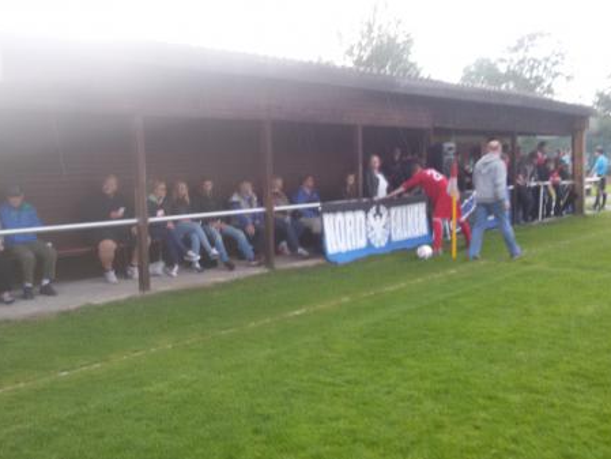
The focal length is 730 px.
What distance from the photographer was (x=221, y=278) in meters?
9.71

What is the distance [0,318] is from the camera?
725 centimetres

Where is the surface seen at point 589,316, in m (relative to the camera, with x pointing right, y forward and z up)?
(2.71, 7.06, -0.83)

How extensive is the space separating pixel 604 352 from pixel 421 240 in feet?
24.2

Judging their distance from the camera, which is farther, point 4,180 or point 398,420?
point 4,180

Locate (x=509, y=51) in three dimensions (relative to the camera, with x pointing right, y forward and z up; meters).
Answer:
(20.74, 75.02, 18.15)

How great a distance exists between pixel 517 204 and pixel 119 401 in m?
13.4

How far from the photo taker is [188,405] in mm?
4676

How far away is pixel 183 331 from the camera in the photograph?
6.75 meters

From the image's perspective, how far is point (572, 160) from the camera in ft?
63.7

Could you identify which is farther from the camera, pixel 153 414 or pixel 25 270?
pixel 25 270

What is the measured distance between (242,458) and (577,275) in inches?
264

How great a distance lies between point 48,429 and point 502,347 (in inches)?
141

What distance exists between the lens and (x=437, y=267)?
34.2 feet

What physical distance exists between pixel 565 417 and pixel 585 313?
119 inches

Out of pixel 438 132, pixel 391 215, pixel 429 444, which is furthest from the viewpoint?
pixel 438 132

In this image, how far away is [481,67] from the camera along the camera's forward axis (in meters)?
74.0

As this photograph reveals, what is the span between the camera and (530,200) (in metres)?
16.8

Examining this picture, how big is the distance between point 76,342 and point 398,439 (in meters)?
3.38

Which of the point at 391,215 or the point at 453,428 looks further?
the point at 391,215

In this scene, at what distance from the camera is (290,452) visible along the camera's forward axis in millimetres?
3919

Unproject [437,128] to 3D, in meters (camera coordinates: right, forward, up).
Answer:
(2.87, 16.01, 2.20)

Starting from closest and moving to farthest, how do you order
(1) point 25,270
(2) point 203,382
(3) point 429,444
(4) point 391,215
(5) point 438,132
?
(3) point 429,444
(2) point 203,382
(1) point 25,270
(4) point 391,215
(5) point 438,132
